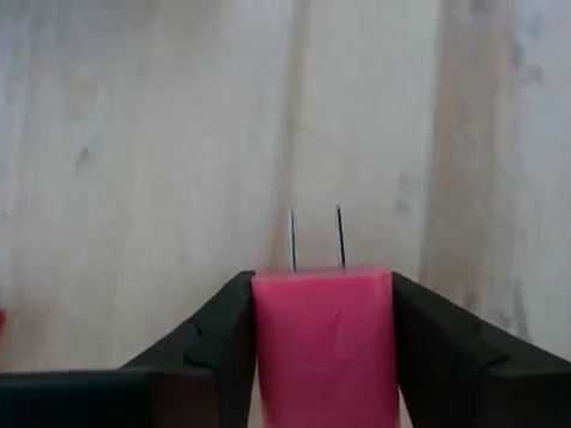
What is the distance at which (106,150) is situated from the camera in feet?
0.422

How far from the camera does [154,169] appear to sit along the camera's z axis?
0.128 metres

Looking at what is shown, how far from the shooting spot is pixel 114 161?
0.421 feet

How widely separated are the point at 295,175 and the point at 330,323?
0.185 ft

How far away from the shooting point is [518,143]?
0.125 m

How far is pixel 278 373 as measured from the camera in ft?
0.274

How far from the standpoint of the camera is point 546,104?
0.413 feet

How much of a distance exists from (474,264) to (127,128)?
122 mm

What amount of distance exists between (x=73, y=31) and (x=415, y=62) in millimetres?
118

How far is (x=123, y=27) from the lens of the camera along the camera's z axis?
0.132 meters

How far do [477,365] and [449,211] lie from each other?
0.073 meters

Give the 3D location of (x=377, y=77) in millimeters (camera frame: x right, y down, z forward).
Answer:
(30, -45, 128)

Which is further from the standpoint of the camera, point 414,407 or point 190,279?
point 190,279

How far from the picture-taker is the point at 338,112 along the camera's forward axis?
127mm

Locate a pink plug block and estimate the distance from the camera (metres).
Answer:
(322, 339), 0.083 metres

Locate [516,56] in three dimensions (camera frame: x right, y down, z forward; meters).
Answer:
(0.076, -0.052, 0.127)

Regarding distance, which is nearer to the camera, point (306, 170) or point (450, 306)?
point (450, 306)
